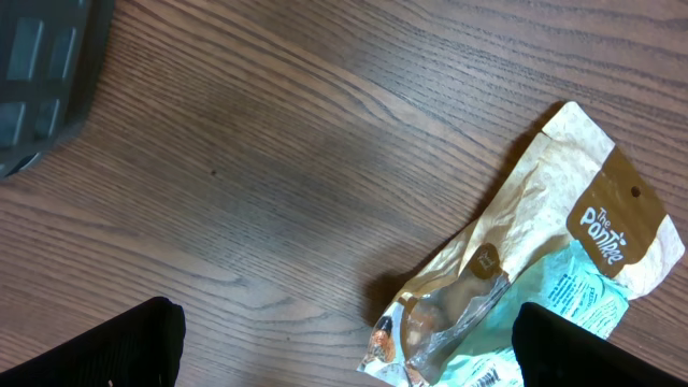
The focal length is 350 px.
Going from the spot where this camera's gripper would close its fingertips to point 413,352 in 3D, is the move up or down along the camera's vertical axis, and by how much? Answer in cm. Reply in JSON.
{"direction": "down", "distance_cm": 6.8}

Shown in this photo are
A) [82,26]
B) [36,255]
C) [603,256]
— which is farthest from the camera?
[36,255]

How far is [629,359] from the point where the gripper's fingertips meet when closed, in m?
0.062

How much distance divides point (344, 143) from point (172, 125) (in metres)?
0.112

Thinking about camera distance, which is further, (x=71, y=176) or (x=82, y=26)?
(x=71, y=176)

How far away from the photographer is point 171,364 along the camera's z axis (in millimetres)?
95

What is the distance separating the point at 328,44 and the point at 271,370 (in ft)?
0.809

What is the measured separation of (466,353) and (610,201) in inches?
5.13

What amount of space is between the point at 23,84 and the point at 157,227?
112 mm

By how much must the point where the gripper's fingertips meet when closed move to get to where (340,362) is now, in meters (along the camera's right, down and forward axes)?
(-0.003, 0.101, 0.182)

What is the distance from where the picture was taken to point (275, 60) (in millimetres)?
214

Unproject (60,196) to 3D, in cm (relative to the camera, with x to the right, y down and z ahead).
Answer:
(-19.5, 0.1, 23.7)

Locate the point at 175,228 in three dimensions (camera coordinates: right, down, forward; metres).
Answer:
(-0.119, 0.024, 0.244)

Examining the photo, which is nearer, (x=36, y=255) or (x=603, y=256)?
(x=603, y=256)

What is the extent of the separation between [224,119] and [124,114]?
0.211ft

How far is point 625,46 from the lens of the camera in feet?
0.702

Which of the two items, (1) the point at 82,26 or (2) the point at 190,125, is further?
(2) the point at 190,125

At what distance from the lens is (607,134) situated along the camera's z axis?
228 millimetres

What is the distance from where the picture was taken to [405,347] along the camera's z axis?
227mm

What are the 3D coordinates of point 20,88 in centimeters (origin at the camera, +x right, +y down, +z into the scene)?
(-15.2, -5.0, 16.3)

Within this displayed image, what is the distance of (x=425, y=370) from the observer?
8.68 inches

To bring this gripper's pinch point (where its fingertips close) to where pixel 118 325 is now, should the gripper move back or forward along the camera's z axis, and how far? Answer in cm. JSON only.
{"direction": "back", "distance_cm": 2.1}

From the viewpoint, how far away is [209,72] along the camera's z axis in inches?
8.48

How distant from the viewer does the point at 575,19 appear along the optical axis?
20.9 cm

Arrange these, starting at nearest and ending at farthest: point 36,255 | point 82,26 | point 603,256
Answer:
1. point 82,26
2. point 603,256
3. point 36,255

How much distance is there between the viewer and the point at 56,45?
0.564 ft
